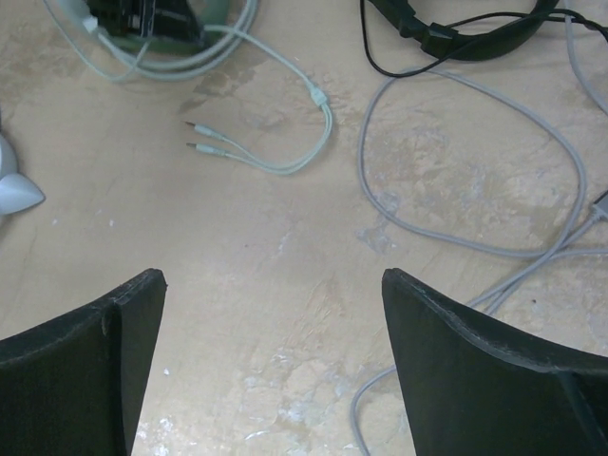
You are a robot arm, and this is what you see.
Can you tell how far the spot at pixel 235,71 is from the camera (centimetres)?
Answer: That's 44.6cm.
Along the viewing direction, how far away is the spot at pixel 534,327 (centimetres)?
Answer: About 34.0cm.
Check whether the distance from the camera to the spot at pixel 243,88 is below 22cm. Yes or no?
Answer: No.
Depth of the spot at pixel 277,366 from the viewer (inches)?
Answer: Roughly 14.2in.
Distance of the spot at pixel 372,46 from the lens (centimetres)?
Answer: Looks like 42.8cm.
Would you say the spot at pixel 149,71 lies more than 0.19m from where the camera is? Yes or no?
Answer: Yes.
